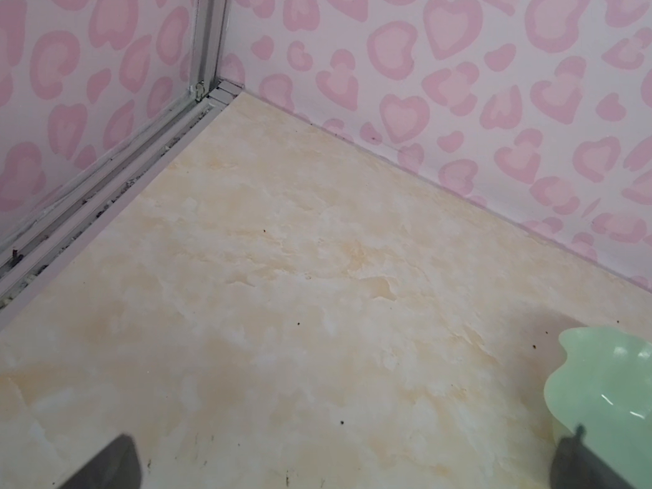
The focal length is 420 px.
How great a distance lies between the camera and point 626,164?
0.552 metres

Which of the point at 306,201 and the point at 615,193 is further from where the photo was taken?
the point at 615,193

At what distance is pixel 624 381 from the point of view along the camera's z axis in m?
0.439

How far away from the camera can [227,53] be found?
0.621 m

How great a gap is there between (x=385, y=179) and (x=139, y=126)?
335mm

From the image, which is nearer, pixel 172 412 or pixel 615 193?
pixel 172 412

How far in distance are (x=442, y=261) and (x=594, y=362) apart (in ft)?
0.609

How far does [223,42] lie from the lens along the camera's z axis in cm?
60.6

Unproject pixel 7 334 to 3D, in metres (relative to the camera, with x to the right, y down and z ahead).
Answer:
(-0.228, 0.059, 0.316)

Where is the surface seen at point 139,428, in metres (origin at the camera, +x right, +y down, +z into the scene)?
(-0.129, 0.119, 0.307)

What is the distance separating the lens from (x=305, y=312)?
0.407 m

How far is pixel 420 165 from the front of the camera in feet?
2.112

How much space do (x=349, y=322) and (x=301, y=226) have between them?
120 millimetres

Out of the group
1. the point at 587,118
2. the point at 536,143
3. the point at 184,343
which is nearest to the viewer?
the point at 184,343

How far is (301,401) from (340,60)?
1.412ft

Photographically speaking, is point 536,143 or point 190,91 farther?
point 190,91

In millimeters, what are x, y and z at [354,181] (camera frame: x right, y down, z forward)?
(38, -80, 559)

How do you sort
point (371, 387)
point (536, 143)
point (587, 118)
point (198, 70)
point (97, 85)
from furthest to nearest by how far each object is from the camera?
point (198, 70) → point (536, 143) → point (587, 118) → point (97, 85) → point (371, 387)

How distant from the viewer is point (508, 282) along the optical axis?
0.529 metres

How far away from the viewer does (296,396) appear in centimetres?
35.4

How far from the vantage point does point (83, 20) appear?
38.7cm

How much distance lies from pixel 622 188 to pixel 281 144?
0.485 metres

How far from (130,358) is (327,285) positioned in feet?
0.615
